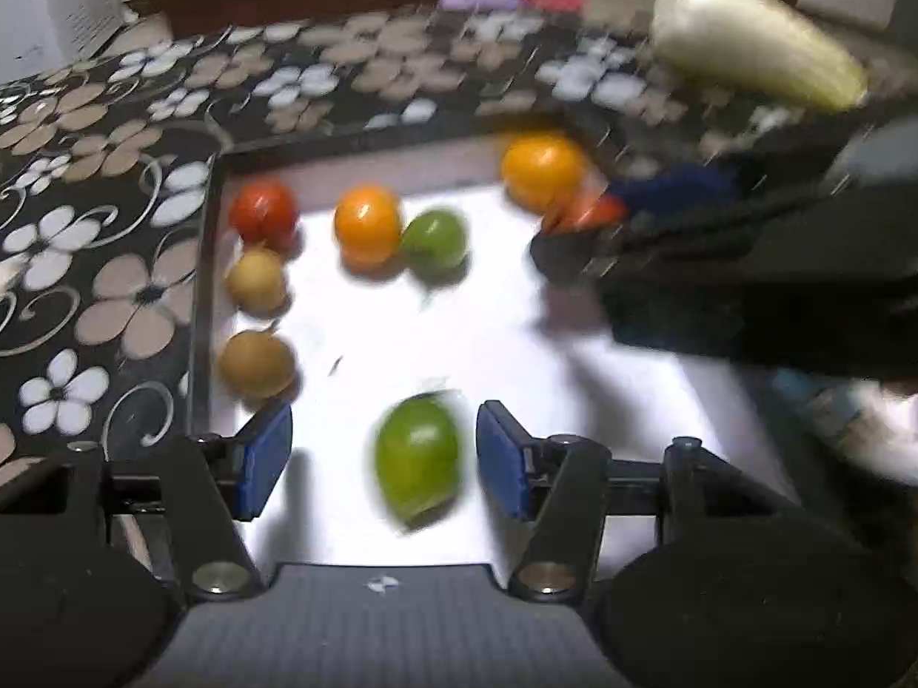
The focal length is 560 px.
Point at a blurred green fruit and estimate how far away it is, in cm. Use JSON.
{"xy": [417, 460], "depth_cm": 14.3}
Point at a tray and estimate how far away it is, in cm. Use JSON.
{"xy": [206, 294], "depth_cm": 19.2}
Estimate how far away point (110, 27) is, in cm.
174.0
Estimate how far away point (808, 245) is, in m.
0.07
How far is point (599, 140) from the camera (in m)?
0.24
